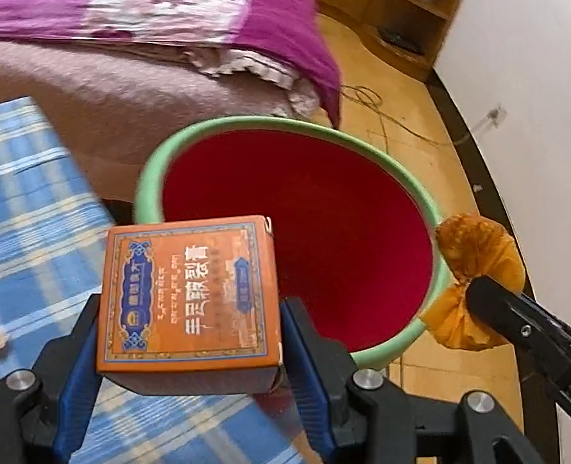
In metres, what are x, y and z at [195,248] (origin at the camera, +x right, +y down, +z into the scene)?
(-0.025, 0.005, 0.107)

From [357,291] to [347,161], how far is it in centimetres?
13.8

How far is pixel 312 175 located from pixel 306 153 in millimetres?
26

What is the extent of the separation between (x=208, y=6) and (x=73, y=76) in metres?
0.285

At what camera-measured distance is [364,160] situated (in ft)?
1.230

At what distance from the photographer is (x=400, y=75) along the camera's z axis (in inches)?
84.94

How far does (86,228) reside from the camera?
0.261 m

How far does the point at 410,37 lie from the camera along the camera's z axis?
89.34 inches

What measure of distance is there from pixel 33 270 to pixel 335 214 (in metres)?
0.299

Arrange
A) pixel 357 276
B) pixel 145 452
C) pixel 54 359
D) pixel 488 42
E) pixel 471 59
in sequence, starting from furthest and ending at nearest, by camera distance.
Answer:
pixel 471 59, pixel 488 42, pixel 357 276, pixel 145 452, pixel 54 359

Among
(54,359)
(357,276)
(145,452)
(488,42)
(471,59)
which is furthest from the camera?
(471,59)

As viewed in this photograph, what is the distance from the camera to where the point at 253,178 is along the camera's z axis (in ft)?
1.293

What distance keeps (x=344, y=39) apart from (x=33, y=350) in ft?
8.330

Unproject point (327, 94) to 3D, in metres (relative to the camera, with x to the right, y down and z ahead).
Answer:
(0.078, -0.233, 0.647)

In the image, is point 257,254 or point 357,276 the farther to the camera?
point 357,276

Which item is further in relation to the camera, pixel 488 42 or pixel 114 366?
pixel 488 42

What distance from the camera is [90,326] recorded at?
0.300 ft

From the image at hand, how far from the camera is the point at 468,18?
1.717 metres

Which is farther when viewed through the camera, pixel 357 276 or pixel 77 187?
pixel 357 276

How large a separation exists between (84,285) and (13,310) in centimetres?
5.1

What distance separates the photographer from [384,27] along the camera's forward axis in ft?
7.639

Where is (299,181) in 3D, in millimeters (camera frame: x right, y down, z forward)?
(15, -52, 407)

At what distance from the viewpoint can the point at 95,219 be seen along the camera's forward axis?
0.880 ft
